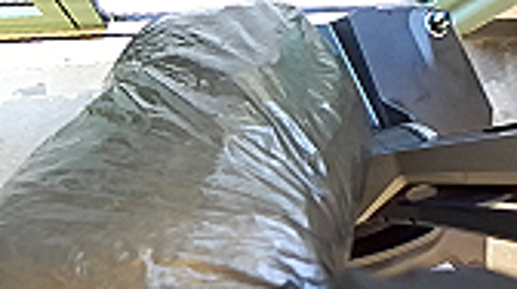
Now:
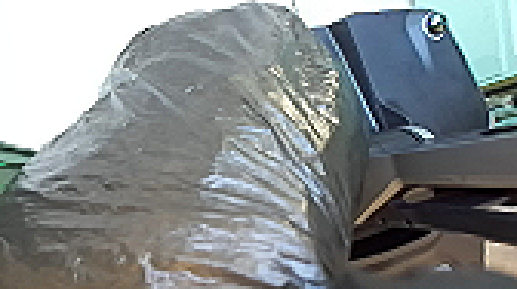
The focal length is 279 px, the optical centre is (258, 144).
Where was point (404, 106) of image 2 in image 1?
[406, 103]
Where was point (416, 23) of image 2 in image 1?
[419, 20]
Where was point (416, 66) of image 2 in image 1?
[420, 63]
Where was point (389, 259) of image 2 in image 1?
[392, 256]
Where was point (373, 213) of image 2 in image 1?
[377, 210]
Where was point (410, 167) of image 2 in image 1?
[415, 166]
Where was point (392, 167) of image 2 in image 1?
[395, 164]
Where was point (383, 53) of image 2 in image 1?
[385, 51]
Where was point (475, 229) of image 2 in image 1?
[479, 225]
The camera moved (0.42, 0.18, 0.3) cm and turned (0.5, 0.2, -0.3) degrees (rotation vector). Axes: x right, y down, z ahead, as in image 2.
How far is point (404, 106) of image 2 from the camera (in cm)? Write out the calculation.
Match in image 1: (406, 103)
Lens distortion: small
Without the rotation = (406, 103) rotated by (-0.5, -0.2, 0.3) degrees = (405, 106)
Parallax in x = 405 - 404 = 1 px, too small to triangulate
Depth ~ 52.0 cm
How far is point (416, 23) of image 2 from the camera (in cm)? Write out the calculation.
Match in image 1: (419, 20)
Lens distortion: small
Without the rotation = (419, 20) rotated by (-0.5, -0.2, 0.3) degrees = (418, 24)
Parallax in x = 418 - 416 = 2 px, too small to triangulate
Depth ~ 57.4 cm
